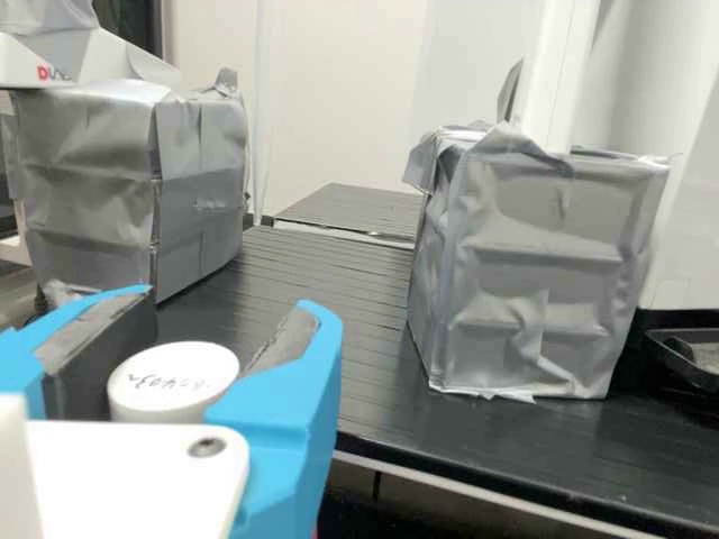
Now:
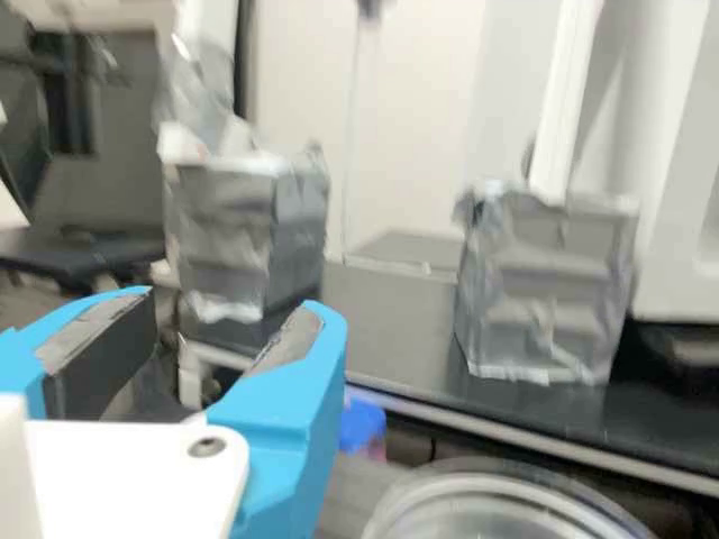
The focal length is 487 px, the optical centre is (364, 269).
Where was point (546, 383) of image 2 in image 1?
[529, 398]
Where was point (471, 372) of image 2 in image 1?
[432, 387]
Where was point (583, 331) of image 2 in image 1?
[581, 337]
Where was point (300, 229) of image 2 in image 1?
[203, 191]
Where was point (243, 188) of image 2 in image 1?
[107, 128]
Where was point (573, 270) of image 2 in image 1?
[574, 254]
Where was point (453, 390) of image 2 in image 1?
[409, 424]
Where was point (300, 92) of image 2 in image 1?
[227, 22]
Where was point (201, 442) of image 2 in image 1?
on the gripper
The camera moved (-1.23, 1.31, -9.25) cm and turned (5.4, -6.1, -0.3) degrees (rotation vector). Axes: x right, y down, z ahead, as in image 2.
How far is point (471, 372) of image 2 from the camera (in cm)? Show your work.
Match in image 1: (432, 387)
Lens distortion: small
With the camera's turn undone = (432, 387) rotated by (-5.4, 6.1, 0.3) degrees = (488, 441)
Parallax in y = 441 − 372 = 69 px
Pixels from centre = 441 − 269 = 172 px
Depth = (focal length × move down − pixels from centre × move ahead) / parallax = (487 × 1.31 − 172 × (-9.25)) / 69 = (637.97 − (-1591)) / 69 = 2228.97 / 69 = 32.3 cm
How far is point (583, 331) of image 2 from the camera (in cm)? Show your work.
Match in image 1: (581, 337)
Lens distortion: small
With the camera's turn undone = (581, 337) rotated by (-5.4, 6.1, 0.3) degrees = (651, 391)
Parallax in x = 651 − 583 = 68 px
Pixels from centre = 651 − 364 = 287 px
Depth = (focal length × move right − pixels from centre × move ahead) / parallax = (487 × (-1.23) − 287 × (-9.25)) / 68 = (-599.01 − (-2654.75)) / 68 = 2055.74 / 68 = 30.2 cm
